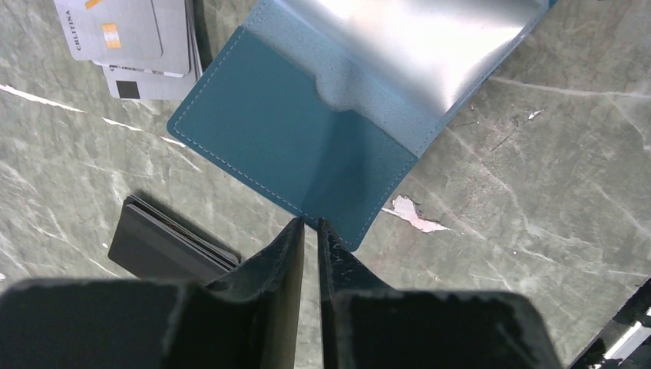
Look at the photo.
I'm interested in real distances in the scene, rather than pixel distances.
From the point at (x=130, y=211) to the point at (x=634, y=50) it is 10.7 inches.
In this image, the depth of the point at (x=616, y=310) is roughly 7.1 inches.
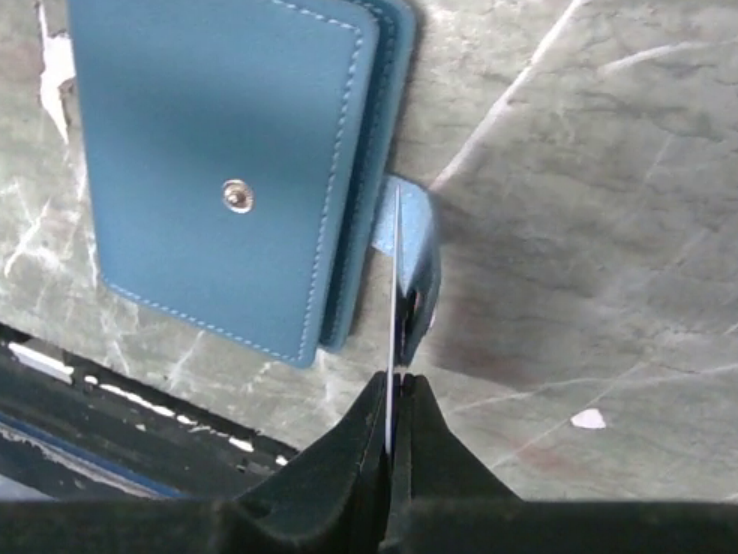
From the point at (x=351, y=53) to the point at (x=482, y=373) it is 4.0 inches.
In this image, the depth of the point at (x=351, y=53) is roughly 5.2 inches.
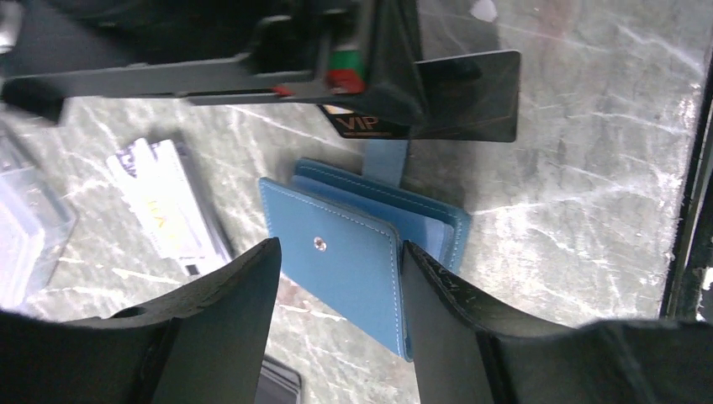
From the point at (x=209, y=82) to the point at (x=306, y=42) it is 0.9 inches.
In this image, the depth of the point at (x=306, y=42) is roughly 2.6 inches.
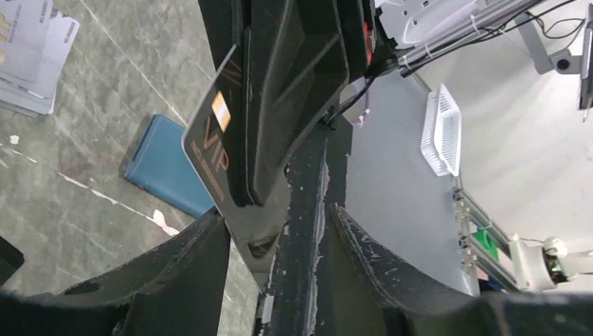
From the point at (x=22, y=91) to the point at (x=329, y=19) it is 10.1 inches.
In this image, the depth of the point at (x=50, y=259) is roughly 11.5 inches.
